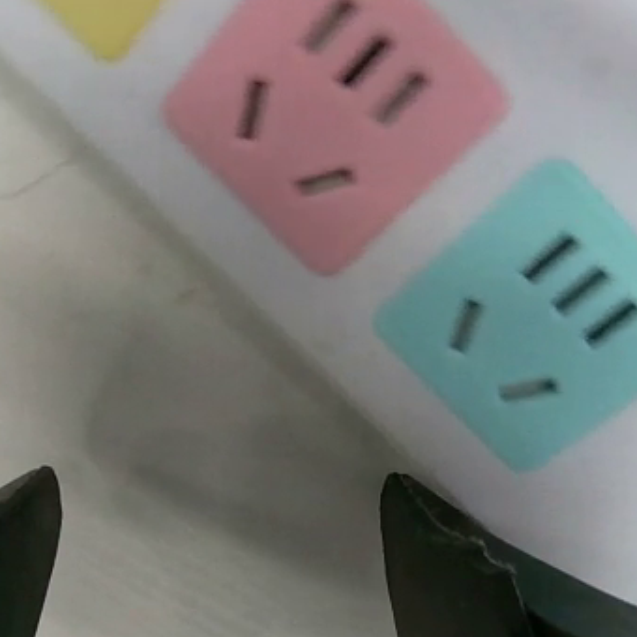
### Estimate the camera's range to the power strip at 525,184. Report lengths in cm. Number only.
12.3

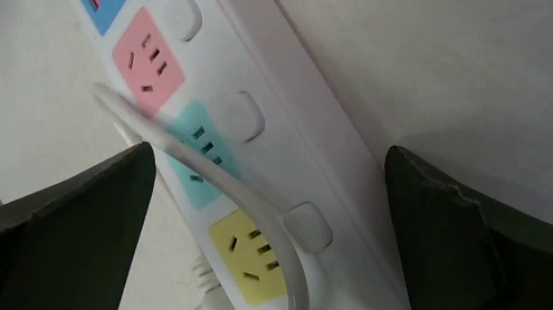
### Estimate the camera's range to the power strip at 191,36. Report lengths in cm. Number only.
14.9

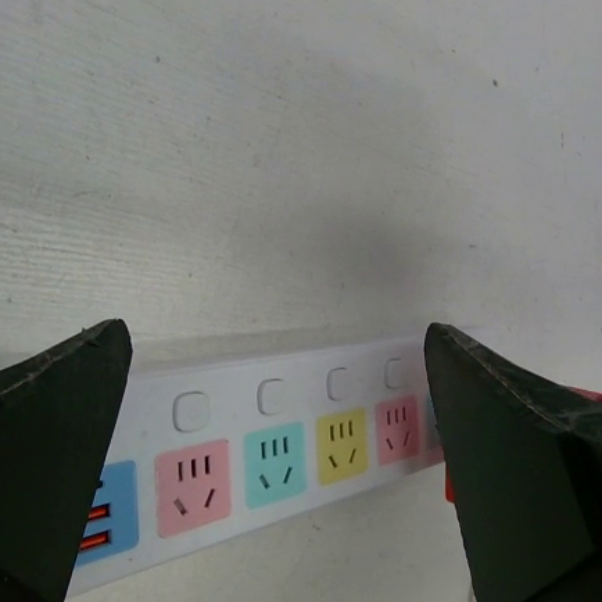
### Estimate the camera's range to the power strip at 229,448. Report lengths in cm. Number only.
23.7

